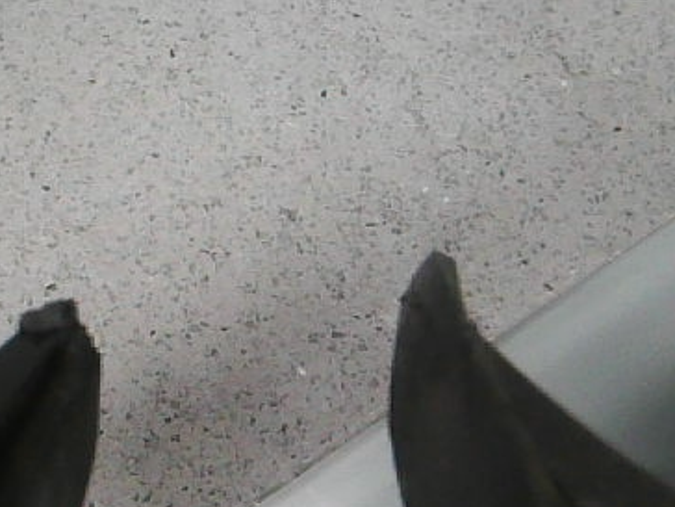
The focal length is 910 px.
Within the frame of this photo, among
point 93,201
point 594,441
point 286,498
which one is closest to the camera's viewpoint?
point 594,441

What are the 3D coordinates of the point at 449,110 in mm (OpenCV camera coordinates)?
(44, -56, 358)

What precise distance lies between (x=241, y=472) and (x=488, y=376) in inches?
8.67

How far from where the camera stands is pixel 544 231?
1.138 feet

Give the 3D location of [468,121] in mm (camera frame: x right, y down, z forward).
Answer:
(51, -52, 357)

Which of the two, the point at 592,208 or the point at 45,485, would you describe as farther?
the point at 592,208

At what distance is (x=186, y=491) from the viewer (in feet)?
0.992

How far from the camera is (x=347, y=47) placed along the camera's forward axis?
1.185 feet

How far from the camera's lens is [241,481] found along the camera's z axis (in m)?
0.306

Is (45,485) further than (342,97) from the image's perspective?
No

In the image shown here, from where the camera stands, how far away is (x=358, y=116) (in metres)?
0.352

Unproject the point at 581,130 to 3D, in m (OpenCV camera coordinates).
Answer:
(0.095, -0.048, 0.362)

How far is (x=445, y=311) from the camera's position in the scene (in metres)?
0.113

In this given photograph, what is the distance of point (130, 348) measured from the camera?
1.030ft

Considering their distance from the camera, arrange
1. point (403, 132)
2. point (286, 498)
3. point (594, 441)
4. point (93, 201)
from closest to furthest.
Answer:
point (594, 441)
point (286, 498)
point (93, 201)
point (403, 132)

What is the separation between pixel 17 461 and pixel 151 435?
224 mm

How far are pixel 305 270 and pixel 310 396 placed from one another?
0.044 metres

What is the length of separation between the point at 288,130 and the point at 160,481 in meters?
0.134

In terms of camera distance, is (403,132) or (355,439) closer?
(355,439)

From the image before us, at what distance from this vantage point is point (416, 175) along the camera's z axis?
0.347 metres

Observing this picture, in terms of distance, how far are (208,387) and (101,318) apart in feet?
0.146

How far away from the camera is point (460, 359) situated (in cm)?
10.5

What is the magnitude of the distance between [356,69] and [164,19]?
8.0cm
